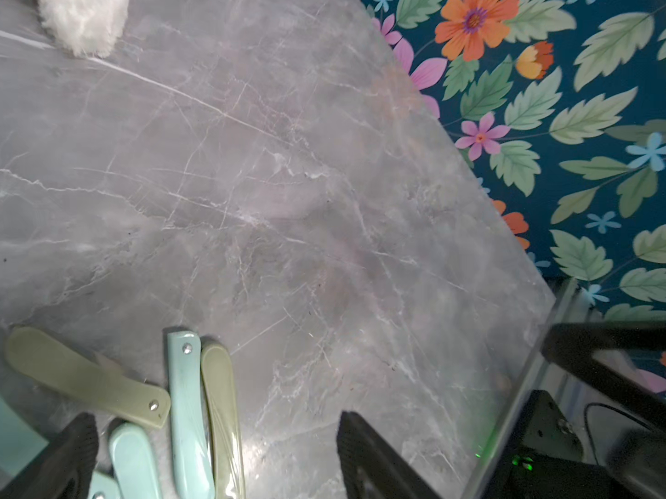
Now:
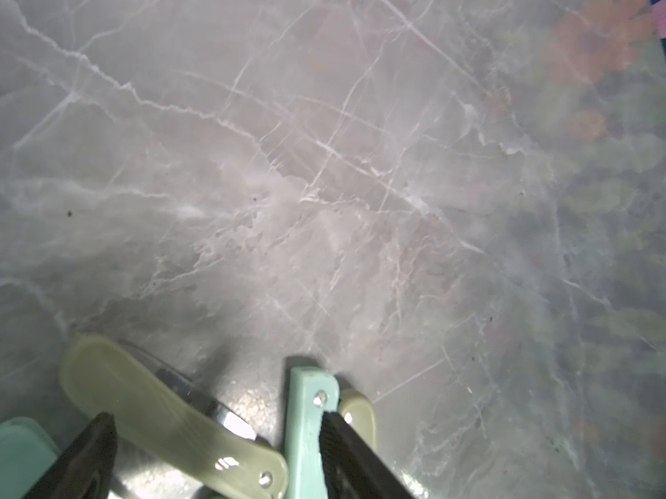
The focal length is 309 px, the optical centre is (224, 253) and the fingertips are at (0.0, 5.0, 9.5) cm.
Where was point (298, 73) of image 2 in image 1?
[150, 155]
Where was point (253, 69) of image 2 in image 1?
[119, 158]
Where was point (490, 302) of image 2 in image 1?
[316, 274]
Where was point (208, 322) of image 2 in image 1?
[105, 313]
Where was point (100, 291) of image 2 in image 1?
[29, 303]
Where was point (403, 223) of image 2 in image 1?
[240, 233]
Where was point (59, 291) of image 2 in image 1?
[1, 306]
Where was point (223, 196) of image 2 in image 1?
[107, 235]
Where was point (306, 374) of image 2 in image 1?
[176, 335]
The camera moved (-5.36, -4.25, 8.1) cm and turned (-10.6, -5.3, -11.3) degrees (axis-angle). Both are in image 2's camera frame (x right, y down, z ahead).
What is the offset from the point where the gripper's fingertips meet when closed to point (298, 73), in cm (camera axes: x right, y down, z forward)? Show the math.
Same point in image 1: (150, 155)
Lens distortion: small
With the camera's turn undone = (150, 155) rotated by (10.6, 5.3, 11.3) degrees = (202, 79)
Shift in x = 202 - 298 = -96 px
Pixels from centre = 202 - 224 = -22 px
Depth = (focal length · move right - pixels from centre · move ahead) / shift = (309 · (-5.36) - (-22) · 8.1) / (-96) = (-1656.24 - (-178.2)) / (-96) = -1478.04 / (-96) = 15.4 cm
Right of the camera ≈ 3.7 cm
Down from the camera ≈ -8.5 cm
Offset = (right, down, depth) - fingertips = (3.7, -8.5, 15.4) - (0.0, 5.0, 9.5) = (3.7, -13.5, 5.9) cm
Is that point where the fingertips would close? no
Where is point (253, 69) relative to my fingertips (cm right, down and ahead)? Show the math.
Same point in image 1: (119, 158)
Lens distortion: small
With the camera's turn undone = (119, 158) rotated by (10.6, 5.3, 11.3) degrees = (170, 77)
Shift in x = 170 - 253 = -83 px
Pixels from centre = 170 - 224 = -54 px
Depth = (focal length · move right - pixels from centre · move ahead) / shift = (309 · (-5.36) - (-54) · 8.1) / (-83) = (-1656.24 - (-437.4)) / (-83) = -1218.84 / (-83) = 14.7 cm
Right of the camera ≈ 1.4 cm
Down from the camera ≈ -8.3 cm
Offset = (right, down, depth) - fingertips = (1.4, -8.3, 14.7) - (0.0, 5.0, 9.5) = (1.4, -13.3, 5.2) cm
Is that point where the fingertips would close? no
